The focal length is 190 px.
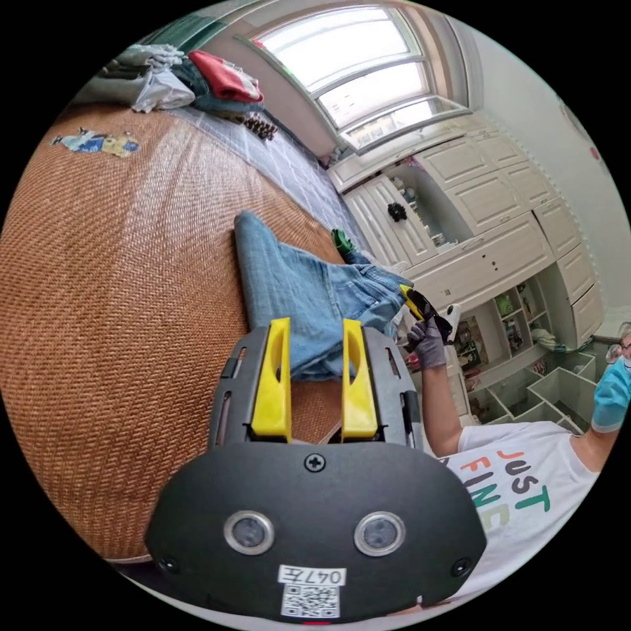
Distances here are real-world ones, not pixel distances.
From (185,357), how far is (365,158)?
300.1 cm

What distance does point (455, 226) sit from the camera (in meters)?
1.724

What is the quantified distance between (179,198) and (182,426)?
0.355 metres

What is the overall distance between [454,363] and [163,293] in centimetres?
223.7

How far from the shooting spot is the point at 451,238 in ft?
6.021

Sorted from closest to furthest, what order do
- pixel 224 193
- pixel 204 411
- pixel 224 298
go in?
1. pixel 204 411
2. pixel 224 298
3. pixel 224 193

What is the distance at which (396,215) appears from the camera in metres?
1.864

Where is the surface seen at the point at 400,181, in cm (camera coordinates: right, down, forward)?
(117.0, -192.1, 199.8)

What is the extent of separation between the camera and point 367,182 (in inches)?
80.21

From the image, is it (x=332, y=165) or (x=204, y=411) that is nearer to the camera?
(x=204, y=411)

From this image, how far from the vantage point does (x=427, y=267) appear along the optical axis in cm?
175.5

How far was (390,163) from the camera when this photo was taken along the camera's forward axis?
180.7cm

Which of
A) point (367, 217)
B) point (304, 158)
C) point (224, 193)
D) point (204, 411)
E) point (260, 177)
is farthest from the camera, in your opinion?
point (367, 217)

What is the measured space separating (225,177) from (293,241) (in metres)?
0.299

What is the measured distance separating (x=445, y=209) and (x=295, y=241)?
2.344m

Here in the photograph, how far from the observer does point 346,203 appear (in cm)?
219.5

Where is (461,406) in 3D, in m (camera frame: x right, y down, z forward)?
(1.793, 1.083, 1.723)

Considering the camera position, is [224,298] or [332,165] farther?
[332,165]

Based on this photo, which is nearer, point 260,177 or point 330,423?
point 330,423

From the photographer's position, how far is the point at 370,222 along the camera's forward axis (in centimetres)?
206.1

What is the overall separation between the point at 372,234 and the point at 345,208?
0.537 metres

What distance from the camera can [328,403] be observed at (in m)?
0.412

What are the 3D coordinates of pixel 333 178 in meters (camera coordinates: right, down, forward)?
(0.243, -2.058, 2.234)
